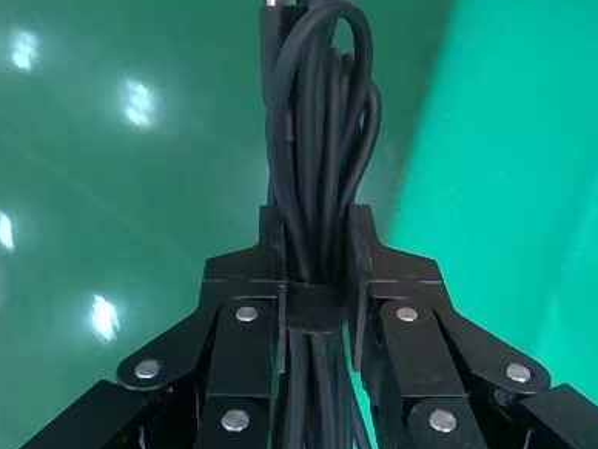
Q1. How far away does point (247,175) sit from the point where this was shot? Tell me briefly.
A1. The estimated depth of point (247,175) from the camera is 52.3 cm.

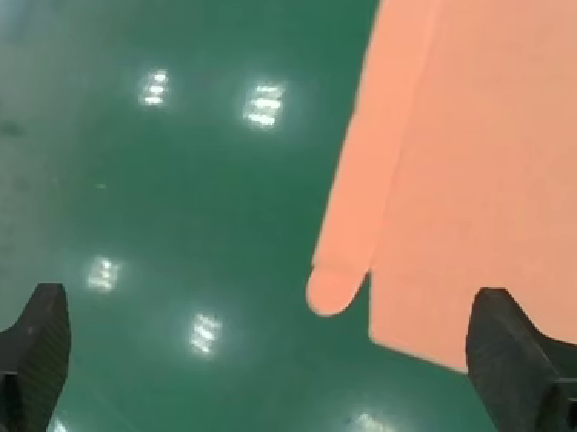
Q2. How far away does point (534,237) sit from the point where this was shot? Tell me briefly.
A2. The estimated depth of point (534,237) from the camera is 40.2 cm.

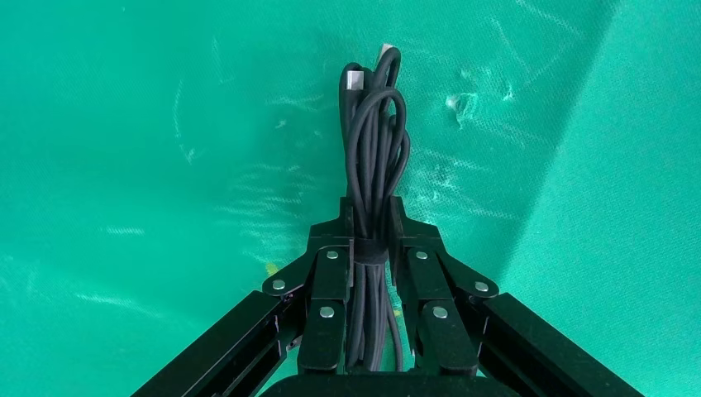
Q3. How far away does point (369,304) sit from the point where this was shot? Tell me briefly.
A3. The estimated depth of point (369,304) from the camera is 16.2 cm.

